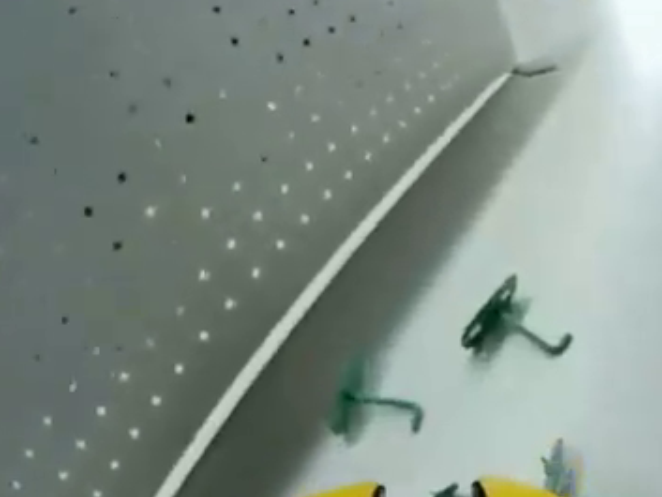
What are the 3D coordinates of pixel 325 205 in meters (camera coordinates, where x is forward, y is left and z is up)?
(0.289, 0.005, 0.031)

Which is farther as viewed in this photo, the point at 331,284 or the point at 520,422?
the point at 331,284

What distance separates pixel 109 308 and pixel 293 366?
0.396 feet

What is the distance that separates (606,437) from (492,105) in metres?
0.373

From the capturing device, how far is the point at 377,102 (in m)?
0.310

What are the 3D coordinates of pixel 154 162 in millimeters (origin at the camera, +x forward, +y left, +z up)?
(206, 101, 50)

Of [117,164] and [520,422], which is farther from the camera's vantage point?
[117,164]

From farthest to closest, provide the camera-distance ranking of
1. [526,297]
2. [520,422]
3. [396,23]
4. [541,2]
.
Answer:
[541,2], [396,23], [526,297], [520,422]

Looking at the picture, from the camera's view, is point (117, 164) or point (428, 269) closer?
point (117, 164)

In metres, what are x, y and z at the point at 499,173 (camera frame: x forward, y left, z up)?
(0.289, -0.129, 0.062)

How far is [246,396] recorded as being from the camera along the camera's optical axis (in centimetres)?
24.9

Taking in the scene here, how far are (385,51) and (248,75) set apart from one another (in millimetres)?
131

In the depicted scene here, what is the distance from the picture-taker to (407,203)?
321mm

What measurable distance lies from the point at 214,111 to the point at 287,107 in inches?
2.12

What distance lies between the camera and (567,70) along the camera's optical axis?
0.392 metres

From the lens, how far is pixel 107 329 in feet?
0.641

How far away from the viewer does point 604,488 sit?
0.102 metres

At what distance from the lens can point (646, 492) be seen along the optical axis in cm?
9.0

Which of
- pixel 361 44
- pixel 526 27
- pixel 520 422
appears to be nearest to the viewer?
pixel 520 422

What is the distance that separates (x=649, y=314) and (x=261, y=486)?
22.2 centimetres

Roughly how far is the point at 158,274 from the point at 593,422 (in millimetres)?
231

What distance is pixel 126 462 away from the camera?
0.199 m

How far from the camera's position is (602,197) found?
8.37 inches
